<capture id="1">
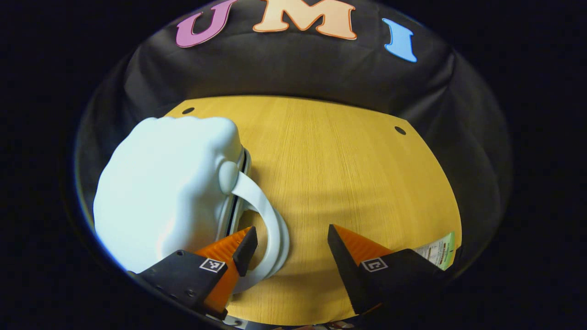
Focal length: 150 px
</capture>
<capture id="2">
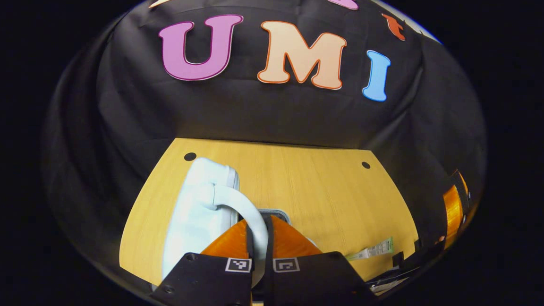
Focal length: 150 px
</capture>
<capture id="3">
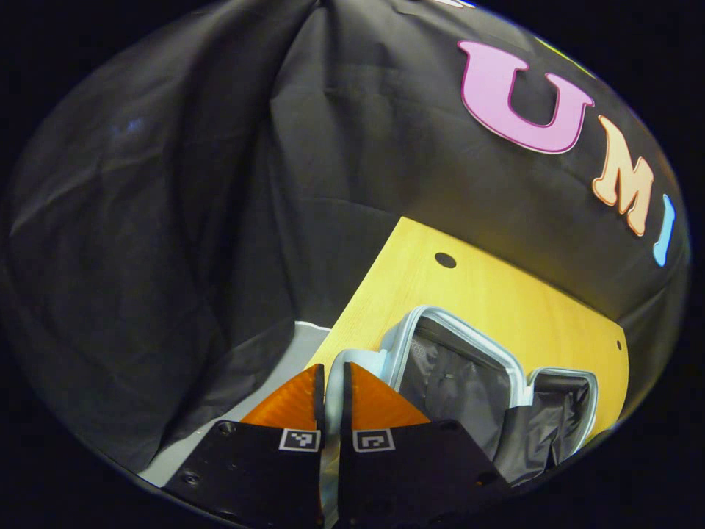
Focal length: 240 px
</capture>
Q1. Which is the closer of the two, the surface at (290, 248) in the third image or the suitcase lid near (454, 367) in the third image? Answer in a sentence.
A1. The suitcase lid near (454, 367) in the third image is closer to the camera.

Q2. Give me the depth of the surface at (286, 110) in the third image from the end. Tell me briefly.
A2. 16.4 inches, roughly.

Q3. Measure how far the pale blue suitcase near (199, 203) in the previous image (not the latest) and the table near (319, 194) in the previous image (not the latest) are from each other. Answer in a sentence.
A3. I'd say 18.3 inches.

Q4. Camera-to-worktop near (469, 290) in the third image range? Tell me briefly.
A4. Looks like 17.0 inches.

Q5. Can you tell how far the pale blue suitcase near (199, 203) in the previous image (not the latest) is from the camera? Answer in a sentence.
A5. It's about 5.2 inches away.

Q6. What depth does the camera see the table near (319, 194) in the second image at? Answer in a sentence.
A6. The table near (319, 194) in the second image sits about 20.1 inches away.

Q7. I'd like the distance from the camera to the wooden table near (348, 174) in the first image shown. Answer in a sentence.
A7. It's roughly 10.8 inches from the lens.

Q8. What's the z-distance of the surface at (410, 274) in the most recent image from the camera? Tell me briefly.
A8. Roughly 17.1 inches from the viewpoint.

